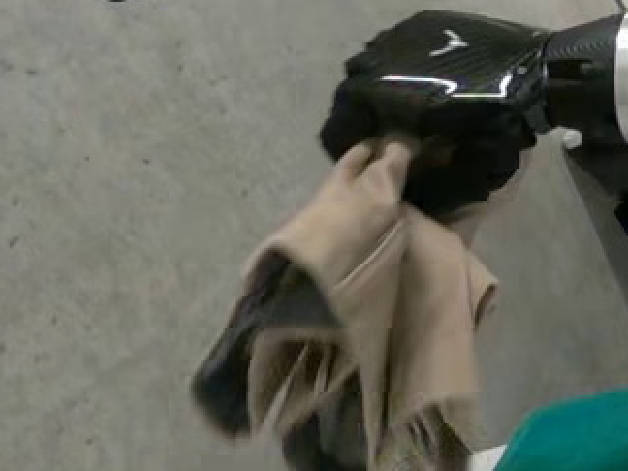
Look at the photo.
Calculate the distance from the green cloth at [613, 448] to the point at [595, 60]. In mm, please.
Approximately 344 mm.
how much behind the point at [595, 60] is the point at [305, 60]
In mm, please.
Approximately 801 mm.
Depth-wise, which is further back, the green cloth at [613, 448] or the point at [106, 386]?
The point at [106, 386].
